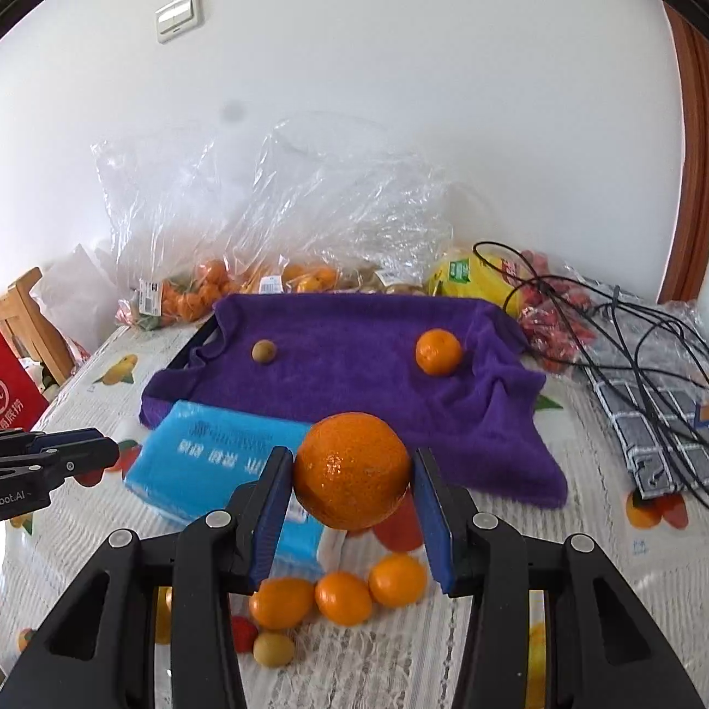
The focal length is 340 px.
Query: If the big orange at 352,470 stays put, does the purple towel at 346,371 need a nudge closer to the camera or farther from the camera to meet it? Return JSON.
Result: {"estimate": "closer"}
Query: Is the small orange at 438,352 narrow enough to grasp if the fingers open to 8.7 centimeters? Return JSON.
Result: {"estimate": true}
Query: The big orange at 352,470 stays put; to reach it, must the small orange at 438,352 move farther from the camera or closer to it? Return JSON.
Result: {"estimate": "closer"}
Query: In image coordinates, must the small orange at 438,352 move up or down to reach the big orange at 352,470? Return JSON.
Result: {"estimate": "down"}
